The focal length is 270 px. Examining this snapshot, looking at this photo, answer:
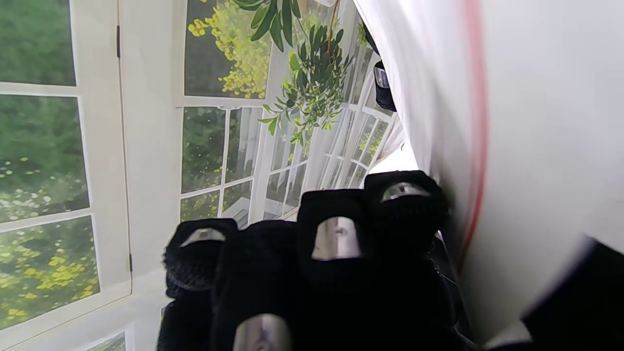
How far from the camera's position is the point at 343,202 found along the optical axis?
9.0 cm

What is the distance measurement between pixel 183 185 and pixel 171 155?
6.3cm

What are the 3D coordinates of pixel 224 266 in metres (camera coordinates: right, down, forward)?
(-0.028, 0.028, 0.081)

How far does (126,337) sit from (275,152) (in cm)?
48.8

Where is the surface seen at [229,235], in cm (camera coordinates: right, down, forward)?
(-3.0, 2.1, 9.1)

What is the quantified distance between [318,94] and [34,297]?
653mm

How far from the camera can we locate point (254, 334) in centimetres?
6.5

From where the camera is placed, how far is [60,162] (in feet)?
1.132

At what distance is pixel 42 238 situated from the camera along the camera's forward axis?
0.359m

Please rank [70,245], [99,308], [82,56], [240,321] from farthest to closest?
[99,308] > [70,245] > [82,56] > [240,321]

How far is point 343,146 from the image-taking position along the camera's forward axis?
3.044 feet

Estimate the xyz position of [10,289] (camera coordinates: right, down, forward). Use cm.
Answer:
(-41.6, 15.7, 35.1)

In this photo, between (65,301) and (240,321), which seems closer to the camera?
(240,321)

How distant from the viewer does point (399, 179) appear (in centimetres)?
9.8

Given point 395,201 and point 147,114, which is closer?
point 395,201

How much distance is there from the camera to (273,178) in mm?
696

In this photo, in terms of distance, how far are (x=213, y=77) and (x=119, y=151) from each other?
191mm

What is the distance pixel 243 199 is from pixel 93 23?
410 mm

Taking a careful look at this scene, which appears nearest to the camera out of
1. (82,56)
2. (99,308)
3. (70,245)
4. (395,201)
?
(395,201)

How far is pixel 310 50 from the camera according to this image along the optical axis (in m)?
0.625

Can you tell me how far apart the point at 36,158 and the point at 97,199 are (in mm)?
90

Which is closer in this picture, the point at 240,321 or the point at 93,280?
the point at 240,321

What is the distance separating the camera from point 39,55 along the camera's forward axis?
29.7 centimetres
